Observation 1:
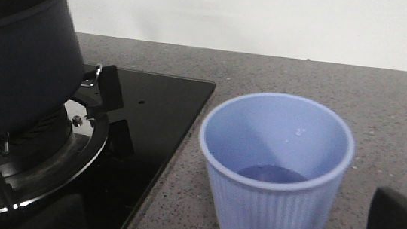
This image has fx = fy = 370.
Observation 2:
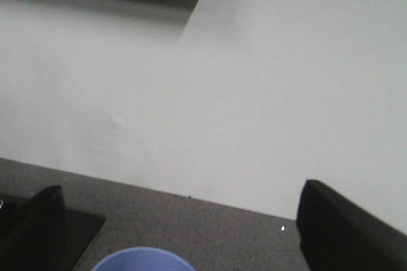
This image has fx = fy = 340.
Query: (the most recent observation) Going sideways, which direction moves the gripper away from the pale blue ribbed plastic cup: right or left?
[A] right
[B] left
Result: A
